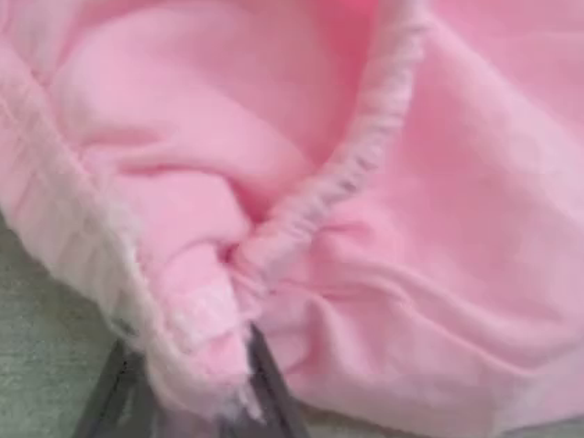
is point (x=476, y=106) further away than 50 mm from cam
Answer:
yes
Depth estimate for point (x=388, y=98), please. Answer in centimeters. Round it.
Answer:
~10 cm
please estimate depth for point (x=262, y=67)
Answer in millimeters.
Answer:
~105 mm
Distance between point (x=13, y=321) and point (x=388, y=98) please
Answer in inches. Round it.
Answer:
~3 in
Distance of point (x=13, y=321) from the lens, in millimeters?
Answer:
~104 mm
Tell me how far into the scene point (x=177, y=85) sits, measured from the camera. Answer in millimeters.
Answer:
~100 mm
